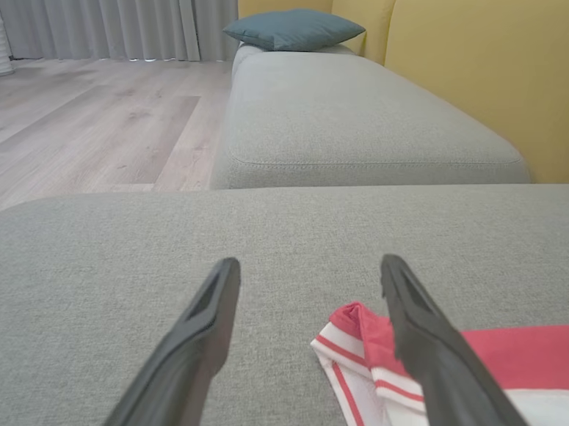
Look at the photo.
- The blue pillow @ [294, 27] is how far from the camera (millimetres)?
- 1529 mm
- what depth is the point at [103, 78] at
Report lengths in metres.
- 2.668 m
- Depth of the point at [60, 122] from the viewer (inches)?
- 70.4 in
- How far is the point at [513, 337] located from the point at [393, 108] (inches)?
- 23.6 in
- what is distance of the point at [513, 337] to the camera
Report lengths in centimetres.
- 19.5 cm
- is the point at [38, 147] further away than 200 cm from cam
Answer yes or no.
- no
